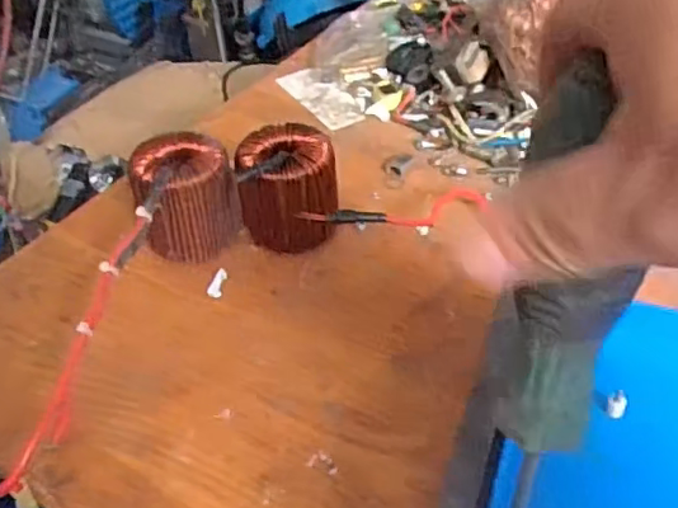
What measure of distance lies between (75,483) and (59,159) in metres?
0.817

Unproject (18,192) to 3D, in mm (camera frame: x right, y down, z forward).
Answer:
(-459, -88, 1034)

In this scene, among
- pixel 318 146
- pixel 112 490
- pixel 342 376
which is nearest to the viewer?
pixel 112 490

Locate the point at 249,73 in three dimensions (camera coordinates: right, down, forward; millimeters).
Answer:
(-147, -298, 1188)

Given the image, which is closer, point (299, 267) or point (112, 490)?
point (112, 490)

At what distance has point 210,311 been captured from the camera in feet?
1.500

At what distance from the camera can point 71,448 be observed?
0.390 meters

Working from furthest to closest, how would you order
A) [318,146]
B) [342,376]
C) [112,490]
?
[318,146] → [342,376] → [112,490]

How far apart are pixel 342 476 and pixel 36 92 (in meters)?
1.295

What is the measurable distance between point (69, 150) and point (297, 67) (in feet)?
1.865

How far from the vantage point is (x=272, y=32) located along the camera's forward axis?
148.7 centimetres

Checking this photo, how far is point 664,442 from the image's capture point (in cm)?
32.0

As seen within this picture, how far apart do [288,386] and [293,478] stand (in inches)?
2.29

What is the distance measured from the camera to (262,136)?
472mm

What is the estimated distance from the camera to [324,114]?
617 millimetres

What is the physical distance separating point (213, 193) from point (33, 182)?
0.712 meters

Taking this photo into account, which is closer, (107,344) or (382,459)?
(382,459)

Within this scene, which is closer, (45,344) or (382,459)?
(382,459)

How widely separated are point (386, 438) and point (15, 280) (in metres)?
0.265

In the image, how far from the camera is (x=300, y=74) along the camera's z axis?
0.661 meters

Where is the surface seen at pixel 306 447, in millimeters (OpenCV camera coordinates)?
(-17, 104, 388)

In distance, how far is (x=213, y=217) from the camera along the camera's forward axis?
1.523 ft

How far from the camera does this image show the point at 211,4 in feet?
4.877
